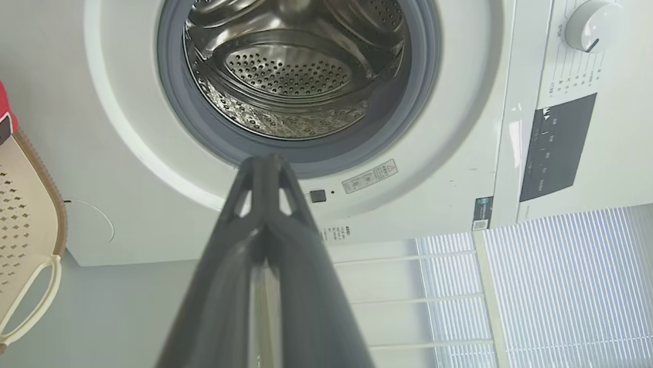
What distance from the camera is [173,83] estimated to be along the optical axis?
0.461 meters

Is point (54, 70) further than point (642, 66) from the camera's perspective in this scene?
No

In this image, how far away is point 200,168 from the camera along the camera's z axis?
21.48 inches

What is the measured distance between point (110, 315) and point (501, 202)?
2.549 ft

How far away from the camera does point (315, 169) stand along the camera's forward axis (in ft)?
1.844

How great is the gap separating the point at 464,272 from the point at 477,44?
5.378 ft

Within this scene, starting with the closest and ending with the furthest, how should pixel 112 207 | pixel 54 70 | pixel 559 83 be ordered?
pixel 54 70 < pixel 559 83 < pixel 112 207

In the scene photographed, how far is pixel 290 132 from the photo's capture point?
57.2cm

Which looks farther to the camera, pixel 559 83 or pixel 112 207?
pixel 112 207

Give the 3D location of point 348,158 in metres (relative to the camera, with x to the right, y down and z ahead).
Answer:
(0.029, -0.036, 0.552)

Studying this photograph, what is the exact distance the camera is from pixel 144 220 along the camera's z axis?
0.588 meters

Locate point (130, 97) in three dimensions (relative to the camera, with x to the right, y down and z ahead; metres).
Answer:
(-0.259, -0.113, 0.465)

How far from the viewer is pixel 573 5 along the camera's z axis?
16.63 inches

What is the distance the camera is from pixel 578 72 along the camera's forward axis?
1.582 feet

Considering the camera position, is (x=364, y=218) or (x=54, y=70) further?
(x=364, y=218)

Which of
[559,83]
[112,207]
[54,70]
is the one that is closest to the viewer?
[54,70]

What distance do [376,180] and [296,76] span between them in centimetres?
38.5

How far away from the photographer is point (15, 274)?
0.436 m

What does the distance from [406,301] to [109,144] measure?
5.534 ft

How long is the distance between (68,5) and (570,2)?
1.830 feet

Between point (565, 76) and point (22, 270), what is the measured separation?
715 millimetres

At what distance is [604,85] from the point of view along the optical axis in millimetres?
502

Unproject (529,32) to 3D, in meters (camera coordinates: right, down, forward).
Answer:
(0.228, -0.171, 0.433)
